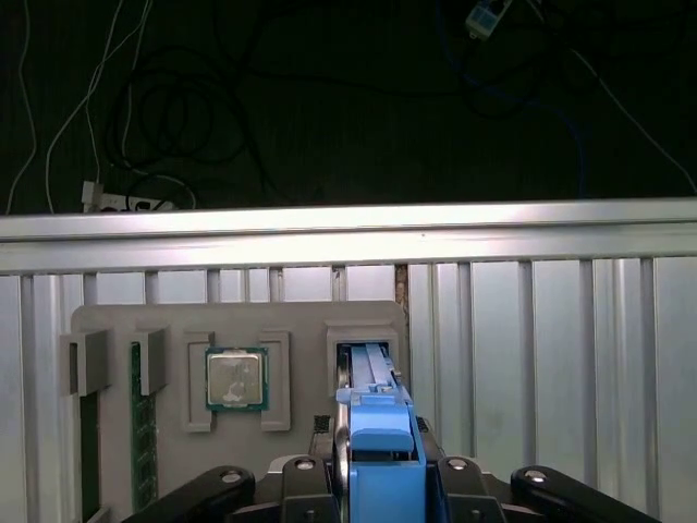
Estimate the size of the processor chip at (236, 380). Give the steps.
True size ≈ 3.6 cm
Opposite edges: (236, 349), (236, 409)
Size in pixels = 409 − 349 = 60 px
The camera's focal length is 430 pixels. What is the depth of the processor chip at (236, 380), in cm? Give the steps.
Distance = focal length × true size / size in pixels = 430 × 3.6 / 60 = 25.8 cm
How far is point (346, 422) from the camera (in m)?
0.137
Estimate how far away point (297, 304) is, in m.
0.268
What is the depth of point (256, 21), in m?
1.109
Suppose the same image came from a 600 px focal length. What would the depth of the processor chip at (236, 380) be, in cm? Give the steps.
Distance = focal length × true size / size in pixels = 600 × 3.6 / 60 = 36.0 cm
